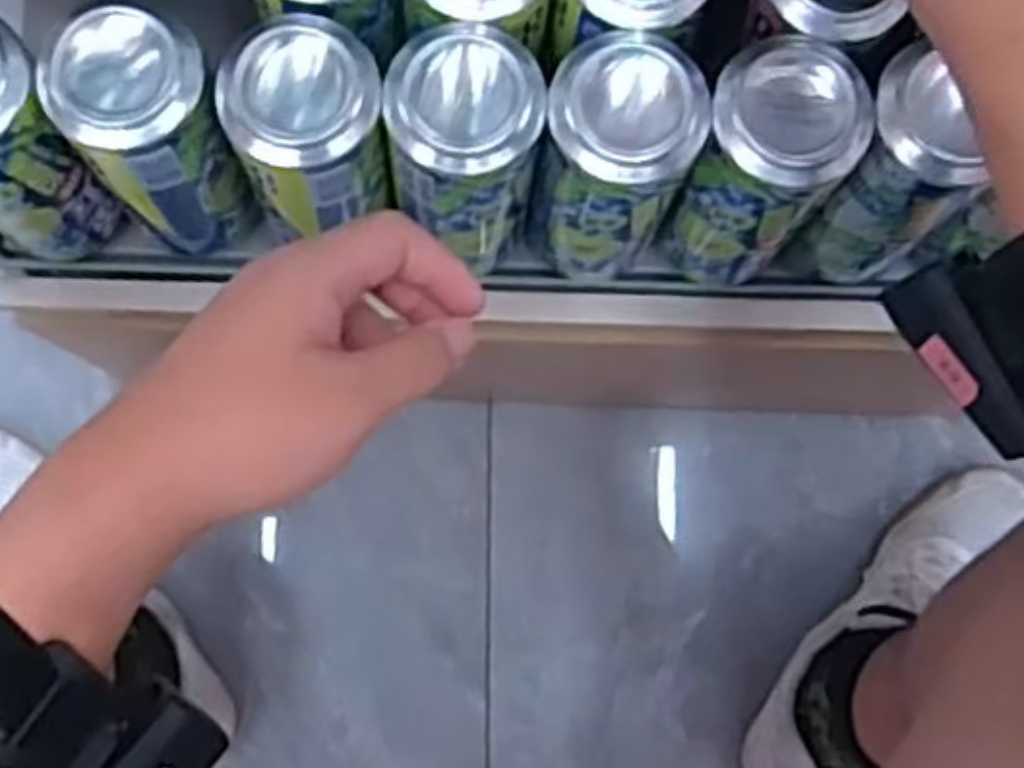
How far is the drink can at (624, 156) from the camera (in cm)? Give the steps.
Edges: (637, 33), (611, 280)
True span ≈ 11.1 cm
Span in pixels = √((637 - 611)² + (280 - 33)²) = 248 px
Focal length ≈ 1220 px
Depth = focal length × true span / span in pixels = 1220 × 11.1 / 248 = 54.6 cm
